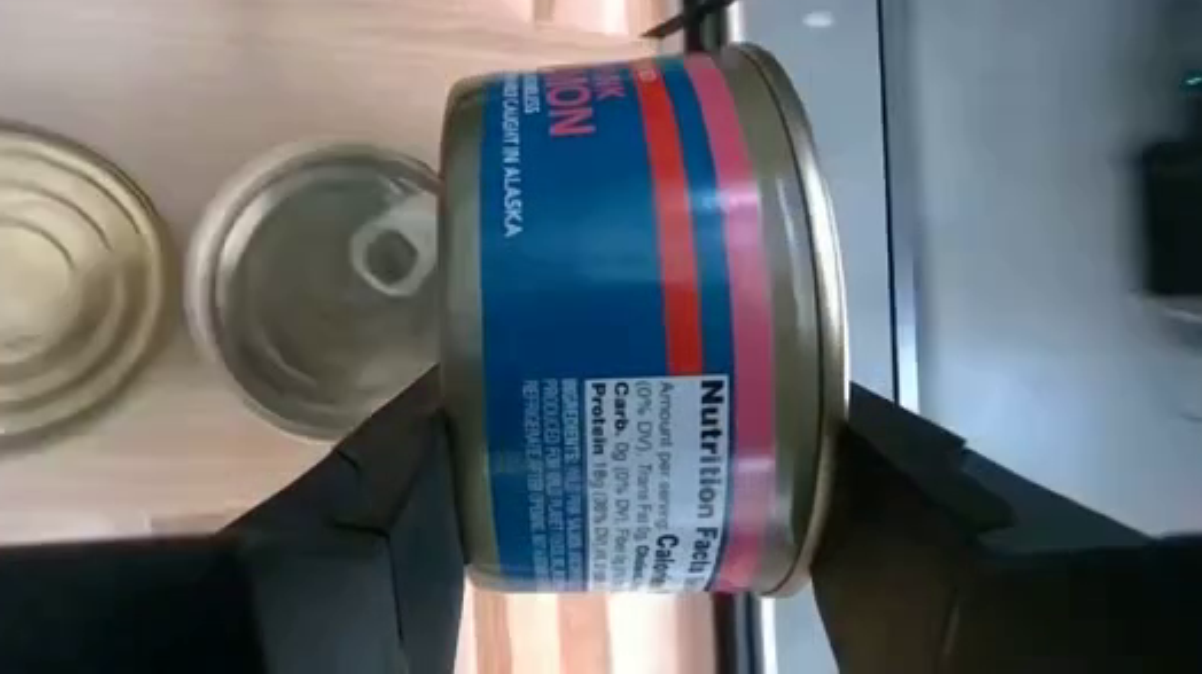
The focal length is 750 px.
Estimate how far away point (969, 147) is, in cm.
210.5
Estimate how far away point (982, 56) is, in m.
2.154
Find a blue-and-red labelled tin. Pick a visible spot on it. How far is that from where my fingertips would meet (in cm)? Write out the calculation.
Where the fingertips would meet: at (641, 393), depth ≈ 10.9 cm
Blue-and-red labelled tin: at (643, 315), depth ≈ 8.0 cm
Forward = object depth - fingertip depth = 8.0 - 10.9 = -2.9 cm
Right of the fingertips ≈ -0.3 cm
Down from the fingertips ≈ -1.3 cm
Total distance = √(forward² + right² + down²) = √((-2.9)² + (-0.3)² + (-1.3)²) = 3.2 cm
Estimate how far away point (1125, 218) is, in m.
2.446
